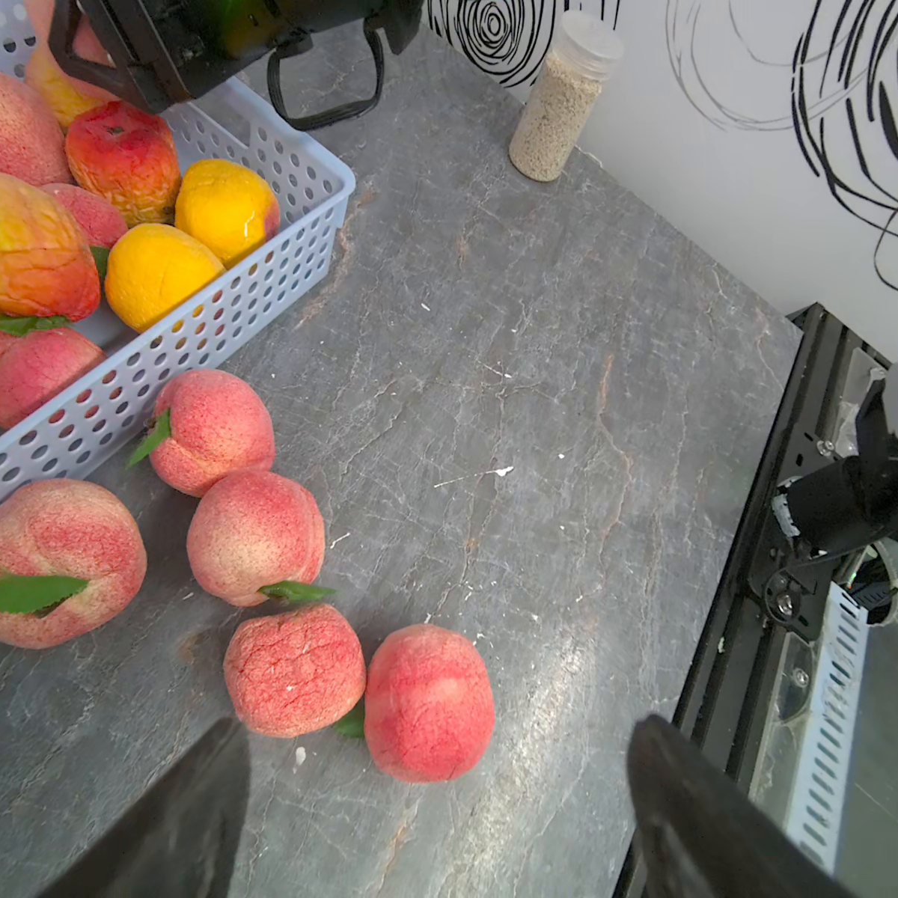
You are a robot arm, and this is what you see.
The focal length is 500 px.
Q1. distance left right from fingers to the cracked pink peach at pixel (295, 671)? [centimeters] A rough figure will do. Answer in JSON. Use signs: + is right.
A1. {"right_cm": -7}

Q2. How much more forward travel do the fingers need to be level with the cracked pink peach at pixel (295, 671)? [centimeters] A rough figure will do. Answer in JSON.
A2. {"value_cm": 11}

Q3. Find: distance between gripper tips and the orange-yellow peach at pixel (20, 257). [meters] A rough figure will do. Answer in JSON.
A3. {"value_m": 0.29}

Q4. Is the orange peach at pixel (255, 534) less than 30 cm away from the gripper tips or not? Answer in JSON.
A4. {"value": true}

